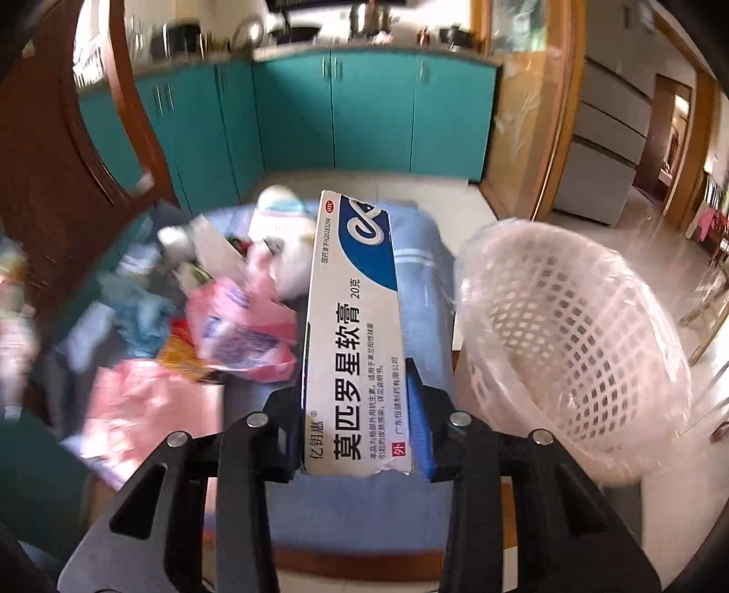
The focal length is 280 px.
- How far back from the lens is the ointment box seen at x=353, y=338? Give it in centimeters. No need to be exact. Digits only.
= 11
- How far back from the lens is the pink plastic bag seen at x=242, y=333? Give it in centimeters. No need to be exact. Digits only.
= 18
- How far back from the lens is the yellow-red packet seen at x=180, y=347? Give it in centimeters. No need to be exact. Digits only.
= 18
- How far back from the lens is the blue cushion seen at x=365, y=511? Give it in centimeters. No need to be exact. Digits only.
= 13
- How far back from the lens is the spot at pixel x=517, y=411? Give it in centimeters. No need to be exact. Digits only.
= 13
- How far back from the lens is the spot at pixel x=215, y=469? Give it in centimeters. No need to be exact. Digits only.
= 6
